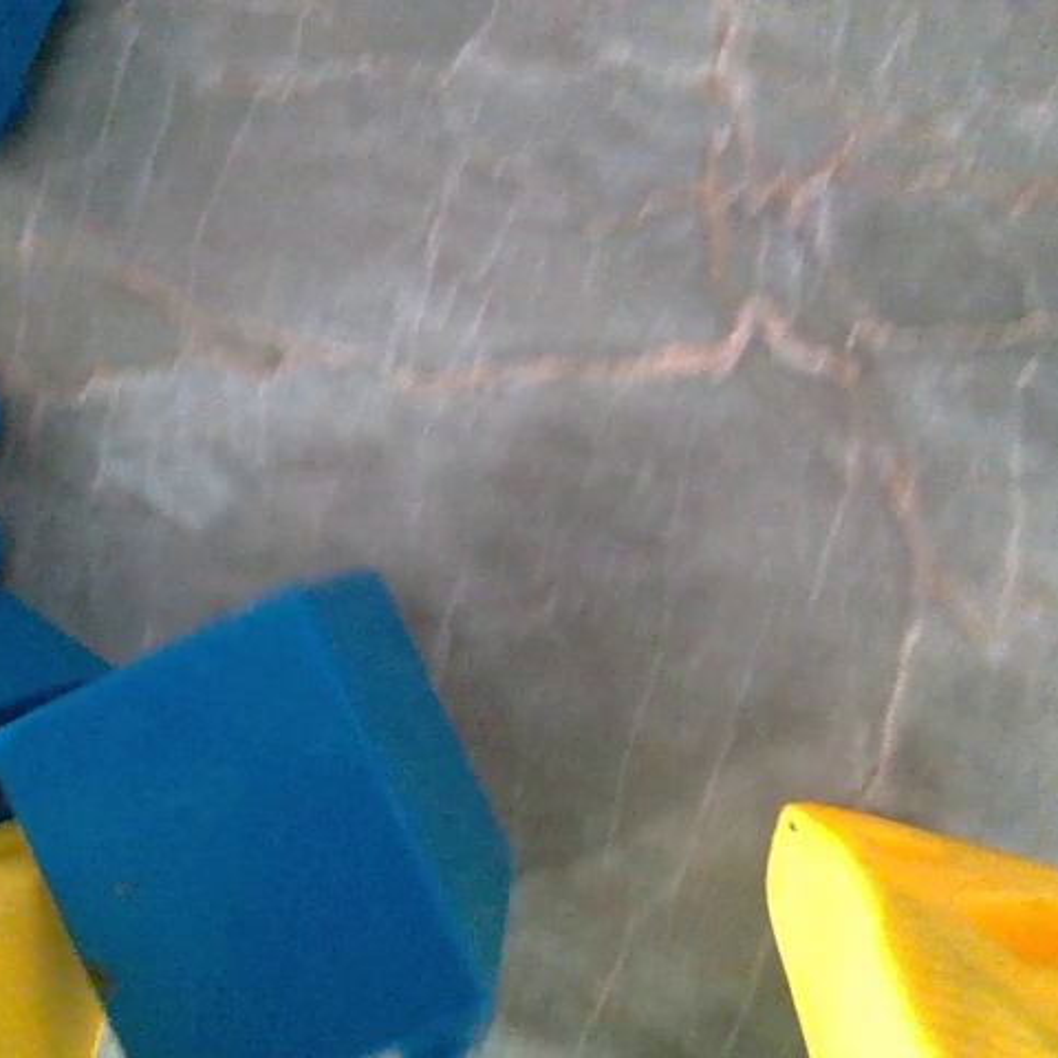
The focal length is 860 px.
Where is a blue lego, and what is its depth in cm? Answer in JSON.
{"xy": [254, 814], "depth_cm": 7.1}
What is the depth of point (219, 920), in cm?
7.1
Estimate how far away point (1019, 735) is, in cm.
9.2
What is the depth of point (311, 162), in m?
0.10
